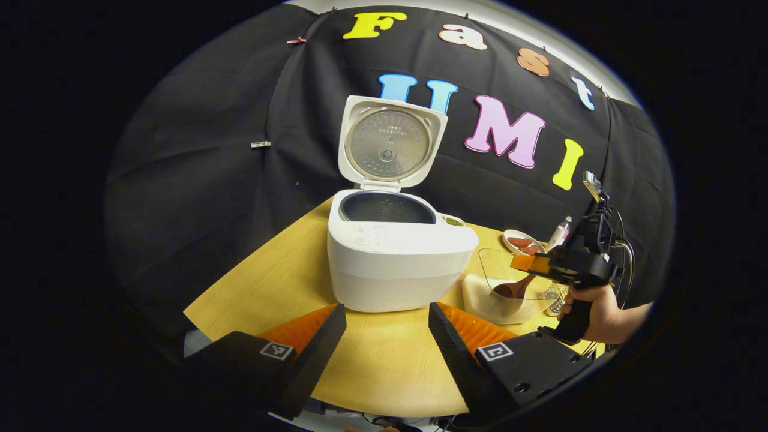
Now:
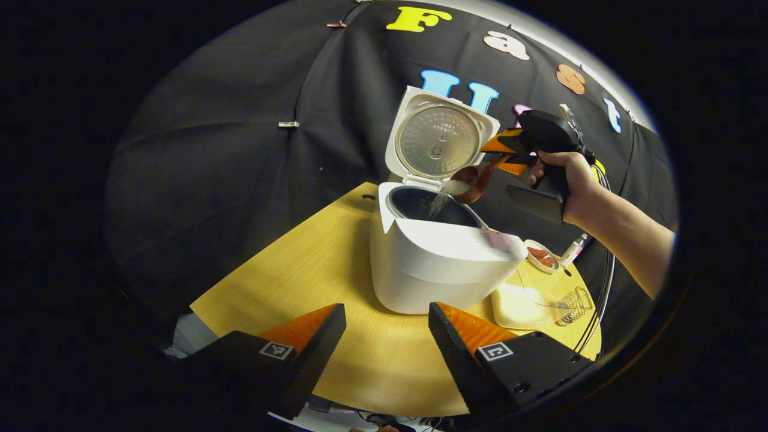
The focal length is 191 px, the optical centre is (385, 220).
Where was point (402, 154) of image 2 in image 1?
[355, 161]
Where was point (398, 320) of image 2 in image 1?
[361, 319]
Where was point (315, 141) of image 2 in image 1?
[288, 157]
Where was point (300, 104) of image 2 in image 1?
[270, 123]
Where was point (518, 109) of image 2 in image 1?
[480, 100]
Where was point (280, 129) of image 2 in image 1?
[254, 149]
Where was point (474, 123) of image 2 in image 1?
[420, 121]
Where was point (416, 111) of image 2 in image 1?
[360, 118]
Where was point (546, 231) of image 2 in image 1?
[529, 219]
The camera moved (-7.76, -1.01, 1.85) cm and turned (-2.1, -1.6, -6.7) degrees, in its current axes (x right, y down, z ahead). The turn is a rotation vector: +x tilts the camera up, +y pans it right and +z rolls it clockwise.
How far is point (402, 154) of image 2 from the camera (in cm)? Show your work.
In image 1: (355, 161)
Lens distortion: too large to triangulate
Estimated depth ≈ 40.3 cm
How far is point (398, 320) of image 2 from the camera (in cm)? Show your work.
In image 1: (361, 319)
Lens distortion: too large to triangulate
Estimated depth ≈ 27.6 cm
